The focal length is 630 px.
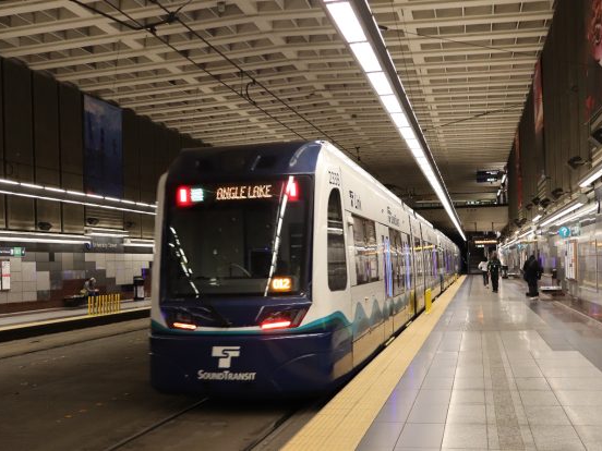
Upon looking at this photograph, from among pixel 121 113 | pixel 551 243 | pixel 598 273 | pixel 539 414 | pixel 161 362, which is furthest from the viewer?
pixel 121 113

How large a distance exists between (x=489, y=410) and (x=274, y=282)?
2.41 meters

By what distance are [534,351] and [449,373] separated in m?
2.36

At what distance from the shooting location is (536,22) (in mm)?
17309

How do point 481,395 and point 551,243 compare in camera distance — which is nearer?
point 481,395

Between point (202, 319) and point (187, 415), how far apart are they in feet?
3.65

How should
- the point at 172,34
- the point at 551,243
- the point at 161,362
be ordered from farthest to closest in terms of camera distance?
the point at 551,243
the point at 172,34
the point at 161,362

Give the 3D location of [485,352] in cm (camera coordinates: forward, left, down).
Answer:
(934, -276, 190)

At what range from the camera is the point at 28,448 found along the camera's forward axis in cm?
580

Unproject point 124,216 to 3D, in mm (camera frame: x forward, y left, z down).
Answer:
(26348, 7279, -384)

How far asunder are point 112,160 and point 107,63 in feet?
17.1

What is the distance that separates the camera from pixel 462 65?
19.7 meters

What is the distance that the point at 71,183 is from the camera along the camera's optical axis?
2232cm

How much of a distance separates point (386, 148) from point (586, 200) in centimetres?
1979

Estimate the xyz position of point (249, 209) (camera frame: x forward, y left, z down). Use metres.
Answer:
(6.76, 0.55, -0.17)

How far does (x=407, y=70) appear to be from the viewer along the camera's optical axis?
20.4 m

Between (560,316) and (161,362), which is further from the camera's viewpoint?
(560,316)

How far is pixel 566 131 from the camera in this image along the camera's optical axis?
16233 millimetres

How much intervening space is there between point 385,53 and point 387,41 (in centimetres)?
916

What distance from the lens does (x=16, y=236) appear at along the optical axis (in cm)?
2004

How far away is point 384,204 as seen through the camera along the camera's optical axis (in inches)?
424

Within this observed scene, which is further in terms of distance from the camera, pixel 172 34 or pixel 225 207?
pixel 172 34

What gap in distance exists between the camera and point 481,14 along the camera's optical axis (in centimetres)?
1611
